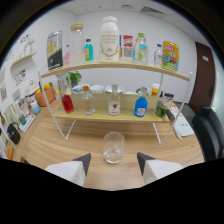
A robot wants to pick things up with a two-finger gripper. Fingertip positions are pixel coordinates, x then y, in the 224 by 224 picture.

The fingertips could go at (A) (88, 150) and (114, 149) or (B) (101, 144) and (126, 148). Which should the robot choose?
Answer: B

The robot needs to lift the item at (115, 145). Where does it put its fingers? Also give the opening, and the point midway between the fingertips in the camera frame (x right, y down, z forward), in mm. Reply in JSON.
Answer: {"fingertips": [[100, 145], [127, 146]], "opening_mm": 83, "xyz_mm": [5, 103, 257]}

